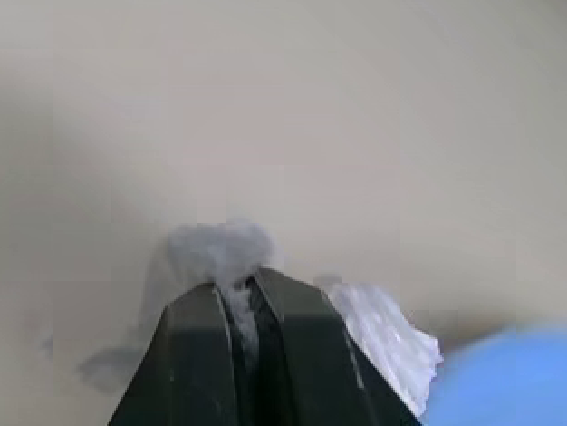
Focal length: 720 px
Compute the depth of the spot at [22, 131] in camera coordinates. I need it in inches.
approx. 7.8 inches
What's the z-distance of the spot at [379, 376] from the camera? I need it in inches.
approx. 2.9 inches
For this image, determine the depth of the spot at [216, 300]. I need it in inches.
approx. 3.4 inches
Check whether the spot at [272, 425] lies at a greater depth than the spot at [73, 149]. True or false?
false
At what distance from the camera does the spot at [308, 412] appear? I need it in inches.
approx. 2.6 inches
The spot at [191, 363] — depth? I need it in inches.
approx. 2.8 inches
